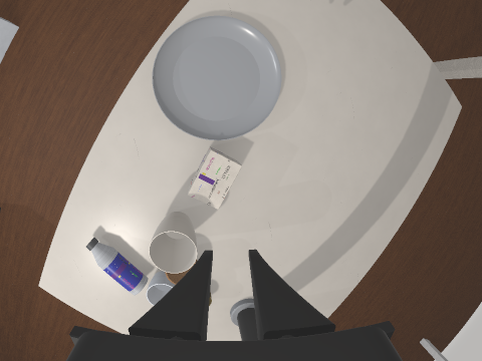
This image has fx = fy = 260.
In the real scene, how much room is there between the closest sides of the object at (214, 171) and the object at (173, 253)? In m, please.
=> 0.05
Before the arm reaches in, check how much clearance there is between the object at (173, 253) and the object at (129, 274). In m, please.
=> 0.10
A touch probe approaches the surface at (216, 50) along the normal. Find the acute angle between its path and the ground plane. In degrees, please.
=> 90
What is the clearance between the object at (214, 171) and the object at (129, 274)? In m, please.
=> 0.21
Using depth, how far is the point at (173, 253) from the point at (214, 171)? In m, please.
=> 0.18
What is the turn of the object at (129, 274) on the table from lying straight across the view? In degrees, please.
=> 49
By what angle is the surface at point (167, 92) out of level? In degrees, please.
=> 24
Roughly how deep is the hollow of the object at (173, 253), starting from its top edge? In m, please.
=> 0.12
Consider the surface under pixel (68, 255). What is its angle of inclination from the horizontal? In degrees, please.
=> 0
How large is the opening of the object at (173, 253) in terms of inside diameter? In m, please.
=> 0.08
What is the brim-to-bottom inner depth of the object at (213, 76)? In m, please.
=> 0.02
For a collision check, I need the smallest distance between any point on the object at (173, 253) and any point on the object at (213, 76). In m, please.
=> 0.15
